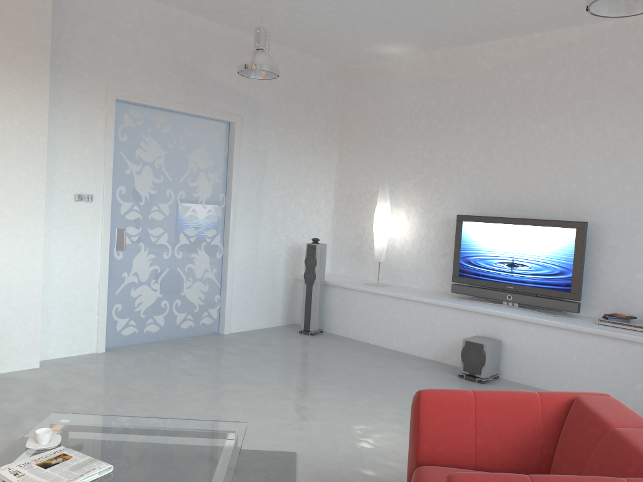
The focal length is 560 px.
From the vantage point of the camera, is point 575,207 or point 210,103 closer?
point 575,207

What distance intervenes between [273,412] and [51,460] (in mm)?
1885

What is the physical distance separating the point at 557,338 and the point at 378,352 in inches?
74.5

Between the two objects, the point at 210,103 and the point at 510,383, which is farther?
the point at 210,103

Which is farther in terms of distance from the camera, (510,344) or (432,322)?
(432,322)

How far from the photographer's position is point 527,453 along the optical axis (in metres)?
2.55

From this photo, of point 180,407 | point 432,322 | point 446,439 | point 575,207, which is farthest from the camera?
point 432,322

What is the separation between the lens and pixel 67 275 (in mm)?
5170

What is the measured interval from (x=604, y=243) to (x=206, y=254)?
164 inches

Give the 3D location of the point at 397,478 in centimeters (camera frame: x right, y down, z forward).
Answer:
(44, 138, 322)

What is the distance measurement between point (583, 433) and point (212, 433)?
5.94 ft

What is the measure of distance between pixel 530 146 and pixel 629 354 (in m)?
2.31

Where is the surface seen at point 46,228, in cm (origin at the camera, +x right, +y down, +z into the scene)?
(-247, -11, 500)

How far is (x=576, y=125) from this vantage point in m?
5.53

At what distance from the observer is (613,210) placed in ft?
17.3

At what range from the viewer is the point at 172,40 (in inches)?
227

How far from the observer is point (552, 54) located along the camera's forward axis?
569 cm

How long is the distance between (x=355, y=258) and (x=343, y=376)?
254cm

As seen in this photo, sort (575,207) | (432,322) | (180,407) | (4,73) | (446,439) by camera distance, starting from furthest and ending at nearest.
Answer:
(432,322)
(575,207)
(4,73)
(180,407)
(446,439)

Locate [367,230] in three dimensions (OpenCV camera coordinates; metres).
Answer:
(0.61, -0.14, 7.33)

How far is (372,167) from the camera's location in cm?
729

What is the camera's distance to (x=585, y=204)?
5461 mm

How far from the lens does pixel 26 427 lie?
3601 millimetres
